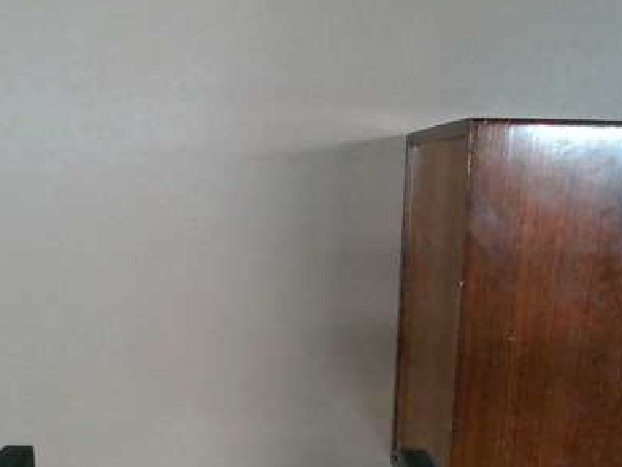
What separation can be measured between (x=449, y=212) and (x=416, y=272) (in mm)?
113

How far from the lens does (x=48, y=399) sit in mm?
645

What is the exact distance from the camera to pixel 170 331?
0.65 meters

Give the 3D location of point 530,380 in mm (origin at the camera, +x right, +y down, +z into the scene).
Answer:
(154, 104, 447)

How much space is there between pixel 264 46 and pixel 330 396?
37.1 centimetres

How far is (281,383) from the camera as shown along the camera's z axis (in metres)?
0.66

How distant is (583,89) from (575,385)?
12.98 inches

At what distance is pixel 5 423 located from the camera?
2.115 ft

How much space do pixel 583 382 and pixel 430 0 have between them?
0.39 metres

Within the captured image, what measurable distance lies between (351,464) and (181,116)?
0.41 metres

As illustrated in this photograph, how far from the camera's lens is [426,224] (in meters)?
0.55

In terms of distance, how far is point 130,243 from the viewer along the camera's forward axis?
633 millimetres

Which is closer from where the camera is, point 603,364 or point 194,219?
point 603,364

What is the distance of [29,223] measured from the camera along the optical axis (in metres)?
0.62

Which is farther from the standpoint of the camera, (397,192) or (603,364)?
(397,192)

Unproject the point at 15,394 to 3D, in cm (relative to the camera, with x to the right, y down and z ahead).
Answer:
(-32.4, 17.7, 64.2)

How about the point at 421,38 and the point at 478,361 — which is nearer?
the point at 478,361

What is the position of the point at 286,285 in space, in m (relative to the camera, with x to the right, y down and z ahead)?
(-0.027, 0.054, 0.646)

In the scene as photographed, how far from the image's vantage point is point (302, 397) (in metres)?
0.66

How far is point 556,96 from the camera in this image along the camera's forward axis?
0.64m

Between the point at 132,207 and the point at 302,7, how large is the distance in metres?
0.27
